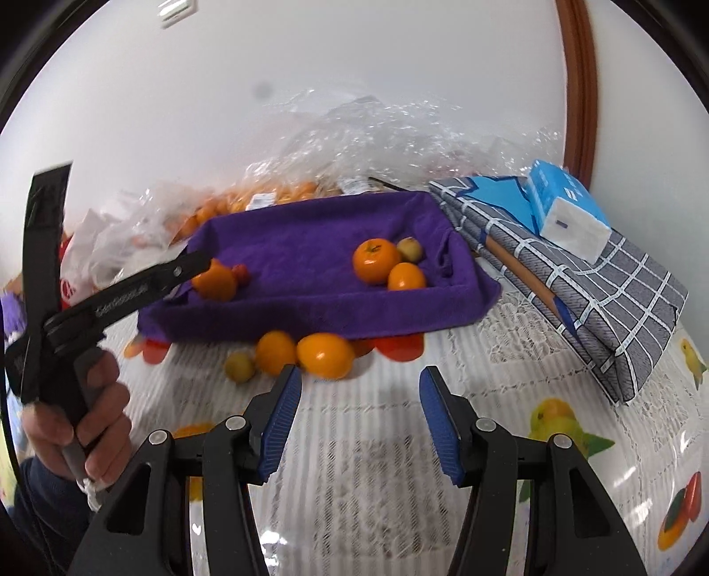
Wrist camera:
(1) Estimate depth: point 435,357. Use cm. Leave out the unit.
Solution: 19.5
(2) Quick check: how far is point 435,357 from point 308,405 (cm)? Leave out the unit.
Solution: 9.8
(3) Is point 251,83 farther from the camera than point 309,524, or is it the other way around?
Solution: point 251,83
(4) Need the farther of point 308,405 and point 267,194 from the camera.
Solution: point 267,194
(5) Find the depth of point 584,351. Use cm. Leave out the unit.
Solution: 16.2
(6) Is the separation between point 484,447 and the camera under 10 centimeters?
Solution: Yes
